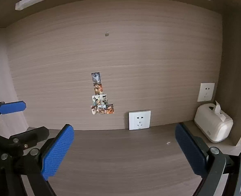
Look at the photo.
Operator: Figure out whether the spot at (36, 94) or the spot at (185, 161) is nearer the camera.
a: the spot at (36, 94)
b: the spot at (185, 161)
Robot: b
Operator: In terms of distance from the camera, does the spot at (116, 2) exceed the white tissue box at (213, 127)?
a: Yes
b: No
Robot: b
Operator: What's the distance from my viewpoint to the spot at (44, 91)?
a: 9.3 in
b: 17.0 in
c: 5.1 in
Robot: b
Operator: What's the depth to the spot at (109, 102)?
a: 11.4 in
b: 18.1 in
Robot: b
